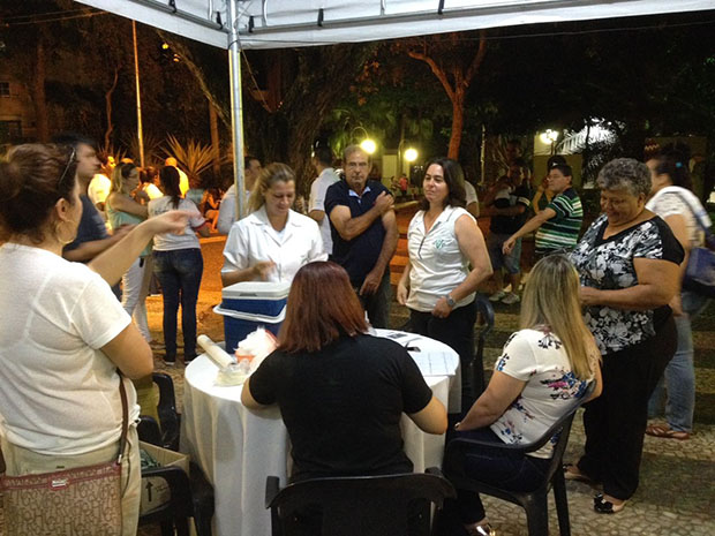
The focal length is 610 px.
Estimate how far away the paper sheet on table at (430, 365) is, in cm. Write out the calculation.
Opposite edges: (409, 352), (456, 369)
Actual span ≈ 22.2 cm
Span in pixels = √((456 - 409)² + (369 - 352)²) = 50 px
Distance from the camera = focal length × actual span / span in pixels = 610 × 22.2 / 50 = 270.8 cm
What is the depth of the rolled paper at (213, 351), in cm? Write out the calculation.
Opposite edges: (198, 335), (231, 365)
Actual span ≈ 19.9 cm
Span in pixels = √((231 - 198)² + (365 - 335)²) = 45 px
Distance from the camera = focal length × actual span / span in pixels = 610 × 19.9 / 45 = 269.8 cm
